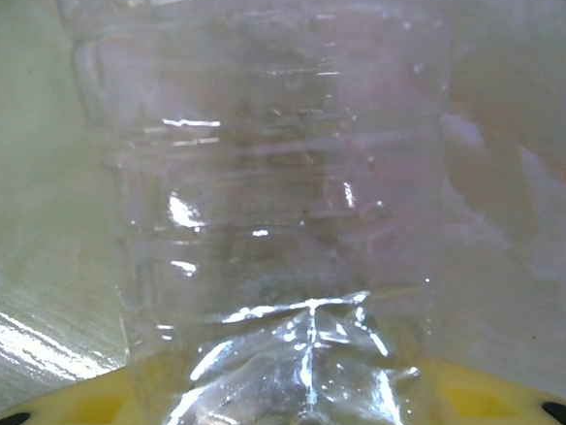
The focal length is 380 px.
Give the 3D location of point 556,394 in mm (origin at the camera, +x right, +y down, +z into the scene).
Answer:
(69, 46, 95)

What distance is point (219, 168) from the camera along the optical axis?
0.093 metres

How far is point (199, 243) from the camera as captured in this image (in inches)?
3.75

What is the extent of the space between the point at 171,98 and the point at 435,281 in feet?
0.261

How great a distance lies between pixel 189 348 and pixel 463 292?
7.0 cm

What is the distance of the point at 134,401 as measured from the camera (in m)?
0.069

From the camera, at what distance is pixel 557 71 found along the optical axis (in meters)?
0.087

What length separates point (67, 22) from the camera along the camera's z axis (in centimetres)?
9.3

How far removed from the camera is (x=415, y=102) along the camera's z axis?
0.090m

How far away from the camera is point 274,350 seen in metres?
0.090

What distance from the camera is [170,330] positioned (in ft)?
0.317

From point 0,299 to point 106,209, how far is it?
0.041 m

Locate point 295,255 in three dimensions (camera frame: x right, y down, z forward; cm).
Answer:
(0.3, 1.1, 9.4)

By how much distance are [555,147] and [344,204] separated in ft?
0.167

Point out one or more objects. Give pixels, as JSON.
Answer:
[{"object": "clear ribbed bottle", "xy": [274, 179]}]
